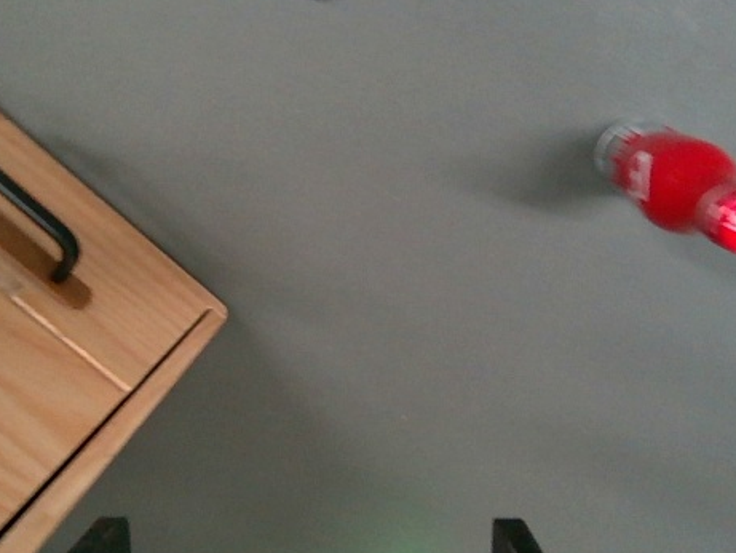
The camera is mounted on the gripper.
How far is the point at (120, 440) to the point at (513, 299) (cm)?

31.8 cm.

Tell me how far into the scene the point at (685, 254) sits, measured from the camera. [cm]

48.2 cm.

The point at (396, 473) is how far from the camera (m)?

0.581 m.

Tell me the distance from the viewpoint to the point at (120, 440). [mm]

342 mm.

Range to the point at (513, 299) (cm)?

50.8 cm.

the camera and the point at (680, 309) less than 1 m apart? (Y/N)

Y.

